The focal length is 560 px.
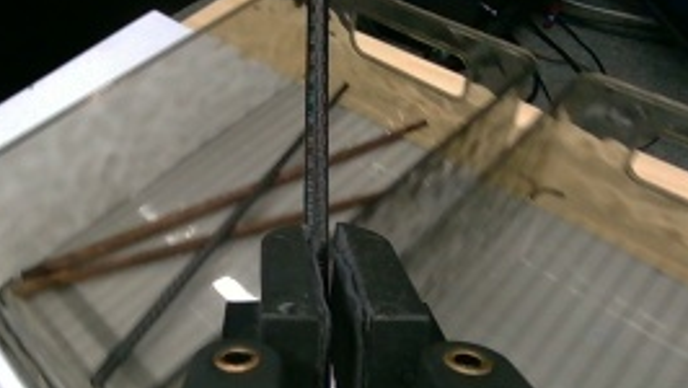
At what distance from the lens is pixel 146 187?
1.084 ft

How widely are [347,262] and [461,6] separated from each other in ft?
4.383

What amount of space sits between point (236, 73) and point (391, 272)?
0.284m

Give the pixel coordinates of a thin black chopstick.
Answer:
(316, 112)

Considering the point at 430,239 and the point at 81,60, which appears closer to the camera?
the point at 430,239

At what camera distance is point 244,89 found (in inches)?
14.13

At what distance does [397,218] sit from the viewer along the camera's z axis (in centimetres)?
23.7

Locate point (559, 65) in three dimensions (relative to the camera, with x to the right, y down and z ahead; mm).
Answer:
(515, -308, 1472)

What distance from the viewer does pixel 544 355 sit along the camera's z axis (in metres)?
0.262

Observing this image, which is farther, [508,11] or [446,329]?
[508,11]

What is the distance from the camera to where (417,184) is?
24.2 cm

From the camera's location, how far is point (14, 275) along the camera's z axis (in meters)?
0.282

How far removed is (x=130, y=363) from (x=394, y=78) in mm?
226

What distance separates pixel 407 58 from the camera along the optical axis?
0.362 meters

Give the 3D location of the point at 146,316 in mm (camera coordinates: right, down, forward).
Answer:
(-100, 62, 270)

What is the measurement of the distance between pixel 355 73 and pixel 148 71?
139mm

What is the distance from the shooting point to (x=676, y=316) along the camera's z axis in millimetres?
276

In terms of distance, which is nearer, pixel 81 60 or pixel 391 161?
pixel 391 161
